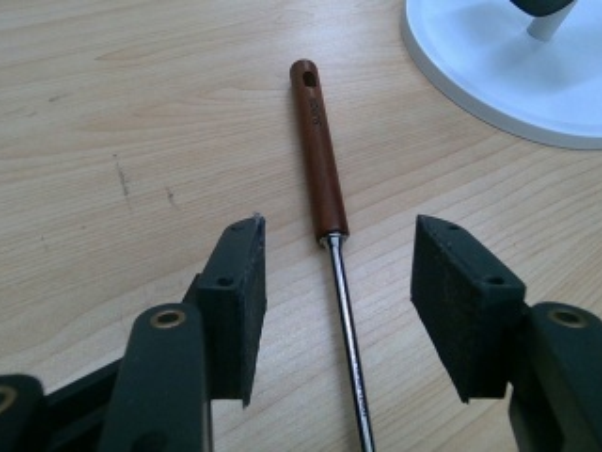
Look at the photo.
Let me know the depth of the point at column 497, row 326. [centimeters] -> It's roughly 7.4 cm from the lens.
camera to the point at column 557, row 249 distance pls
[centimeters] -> It's 22.7 cm away.
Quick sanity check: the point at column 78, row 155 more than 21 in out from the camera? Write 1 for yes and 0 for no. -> 0
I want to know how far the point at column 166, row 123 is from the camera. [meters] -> About 0.241 m.
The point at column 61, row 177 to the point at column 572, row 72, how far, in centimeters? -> Roughly 34.3 cm.
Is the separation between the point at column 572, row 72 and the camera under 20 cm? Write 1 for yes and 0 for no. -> 0
